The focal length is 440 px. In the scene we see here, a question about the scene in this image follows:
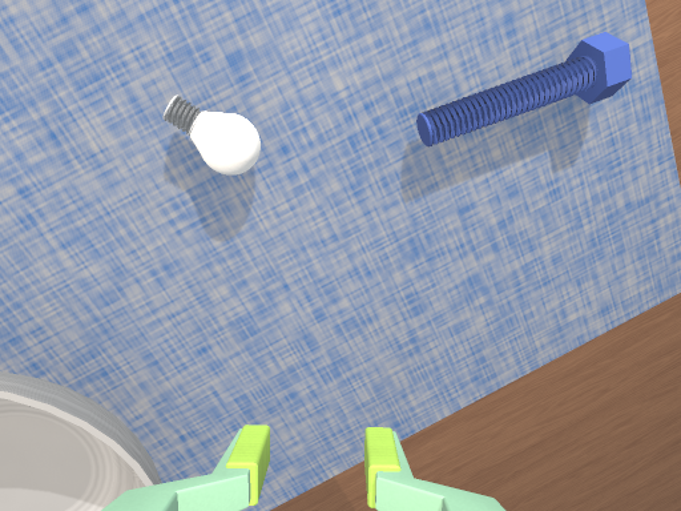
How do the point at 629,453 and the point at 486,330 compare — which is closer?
the point at 486,330

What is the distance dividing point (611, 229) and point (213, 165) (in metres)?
0.213

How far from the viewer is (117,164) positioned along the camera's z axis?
190 millimetres

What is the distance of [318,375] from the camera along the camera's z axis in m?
0.237

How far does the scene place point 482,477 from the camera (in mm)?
1143

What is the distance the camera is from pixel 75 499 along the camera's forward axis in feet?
0.751

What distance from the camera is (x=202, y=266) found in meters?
0.209

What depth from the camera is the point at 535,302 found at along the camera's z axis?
0.248 metres

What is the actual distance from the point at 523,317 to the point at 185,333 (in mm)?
184

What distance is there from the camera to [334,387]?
24.1 cm

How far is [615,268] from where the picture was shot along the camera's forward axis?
250 millimetres

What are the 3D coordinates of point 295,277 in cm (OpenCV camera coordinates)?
(-2.2, 1.1, 21.9)

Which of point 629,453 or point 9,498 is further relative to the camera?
point 629,453

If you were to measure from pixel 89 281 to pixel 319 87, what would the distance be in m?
0.138

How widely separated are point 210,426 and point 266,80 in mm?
178

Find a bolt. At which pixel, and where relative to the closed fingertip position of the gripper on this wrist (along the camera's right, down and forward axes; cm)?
(581, 75), offset (11.4, -14.1, 5.2)

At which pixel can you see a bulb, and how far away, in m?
(217, 136), 0.171 m

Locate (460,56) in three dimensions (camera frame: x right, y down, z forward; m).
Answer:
(0.056, -0.092, 0.201)
